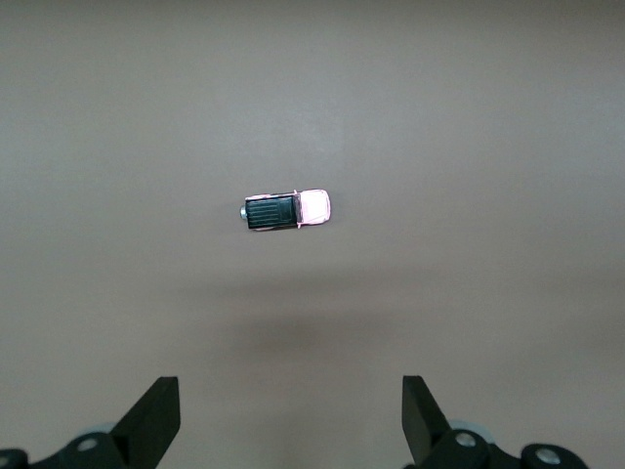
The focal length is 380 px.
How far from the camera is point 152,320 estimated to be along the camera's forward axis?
599mm

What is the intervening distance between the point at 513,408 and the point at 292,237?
1.524ft

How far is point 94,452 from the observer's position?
0.328 feet

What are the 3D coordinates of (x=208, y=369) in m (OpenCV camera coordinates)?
(-0.173, 0.212, 0.609)

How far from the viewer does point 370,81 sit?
56.0 cm

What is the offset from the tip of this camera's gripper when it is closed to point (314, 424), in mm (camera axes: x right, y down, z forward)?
(9, 245, 459)

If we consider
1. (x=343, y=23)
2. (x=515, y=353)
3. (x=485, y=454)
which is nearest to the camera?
(x=485, y=454)

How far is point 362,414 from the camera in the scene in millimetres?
622

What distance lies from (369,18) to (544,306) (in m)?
0.52

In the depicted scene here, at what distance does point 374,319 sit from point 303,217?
200 millimetres

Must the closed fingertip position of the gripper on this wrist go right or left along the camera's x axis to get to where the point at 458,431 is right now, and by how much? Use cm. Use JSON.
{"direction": "right", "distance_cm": 5.1}

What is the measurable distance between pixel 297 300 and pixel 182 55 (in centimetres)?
40.6

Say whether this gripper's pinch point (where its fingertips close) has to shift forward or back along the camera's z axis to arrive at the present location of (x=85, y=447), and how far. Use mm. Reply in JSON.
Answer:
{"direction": "back", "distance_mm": 62}

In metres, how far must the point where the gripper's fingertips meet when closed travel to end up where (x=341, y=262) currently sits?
0.43

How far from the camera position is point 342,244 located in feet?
1.94

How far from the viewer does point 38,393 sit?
60.9 centimetres

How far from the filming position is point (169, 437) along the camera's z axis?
5.60 inches

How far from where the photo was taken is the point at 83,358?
1.982 feet

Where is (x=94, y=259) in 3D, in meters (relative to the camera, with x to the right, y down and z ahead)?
(-0.345, 0.032, 0.586)

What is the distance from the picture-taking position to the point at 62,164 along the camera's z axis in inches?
22.35

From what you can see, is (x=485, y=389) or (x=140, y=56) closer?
(x=140, y=56)

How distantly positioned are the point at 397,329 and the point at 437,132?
1.028 ft

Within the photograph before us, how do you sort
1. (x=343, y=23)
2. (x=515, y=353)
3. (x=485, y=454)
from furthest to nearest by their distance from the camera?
(x=515, y=353) > (x=343, y=23) > (x=485, y=454)

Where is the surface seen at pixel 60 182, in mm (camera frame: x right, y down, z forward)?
(-389, -86, 571)

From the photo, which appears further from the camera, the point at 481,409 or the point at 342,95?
the point at 481,409
